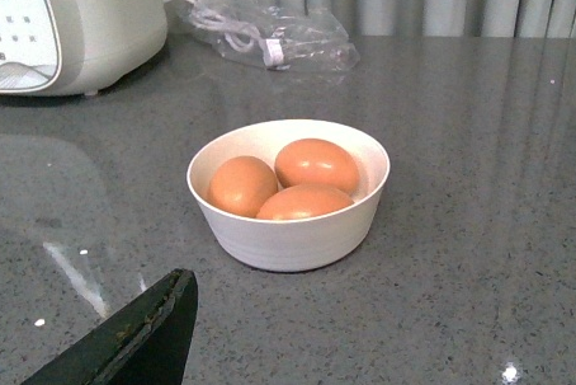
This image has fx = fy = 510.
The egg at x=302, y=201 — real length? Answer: Around 5 cm.
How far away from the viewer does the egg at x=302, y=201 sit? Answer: Around 27 cm.
